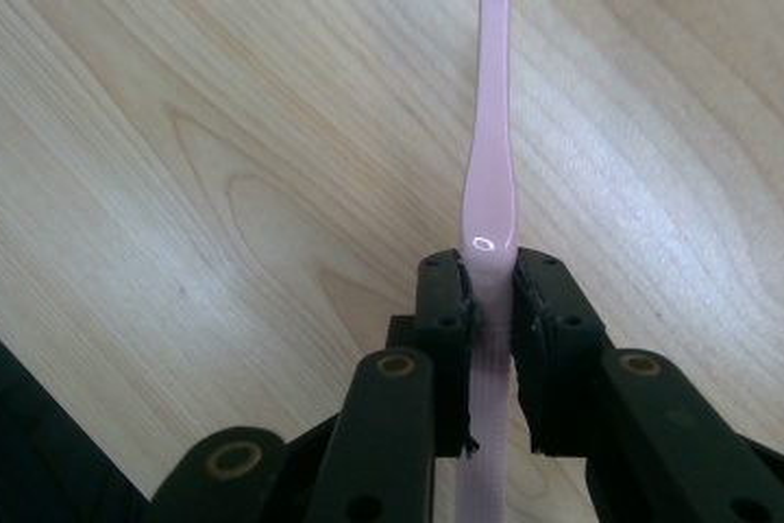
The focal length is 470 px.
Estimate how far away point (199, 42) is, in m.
0.15
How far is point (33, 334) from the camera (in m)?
0.16
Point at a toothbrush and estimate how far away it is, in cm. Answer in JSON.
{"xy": [488, 199], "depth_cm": 9.9}
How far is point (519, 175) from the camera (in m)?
0.15
